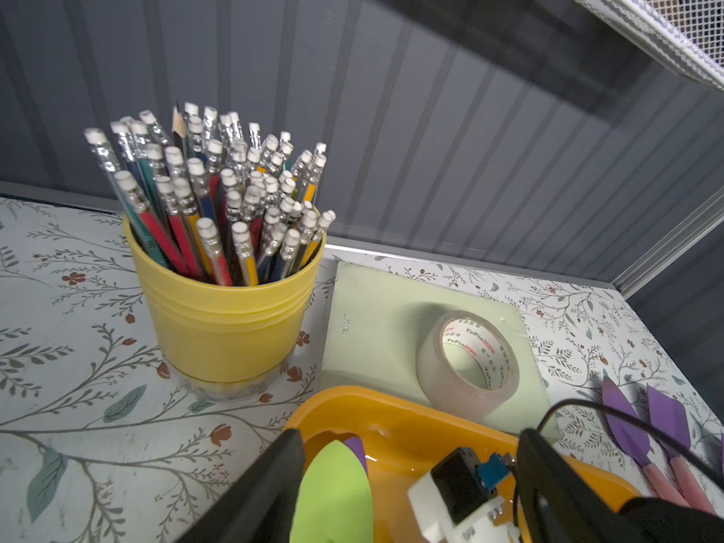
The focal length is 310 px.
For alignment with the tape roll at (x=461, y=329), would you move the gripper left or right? right
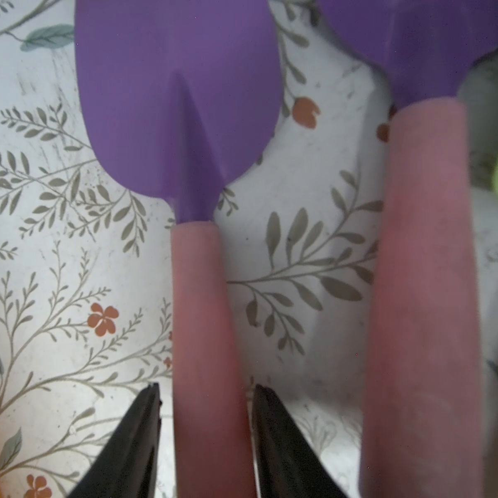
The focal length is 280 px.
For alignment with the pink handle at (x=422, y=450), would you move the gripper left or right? right
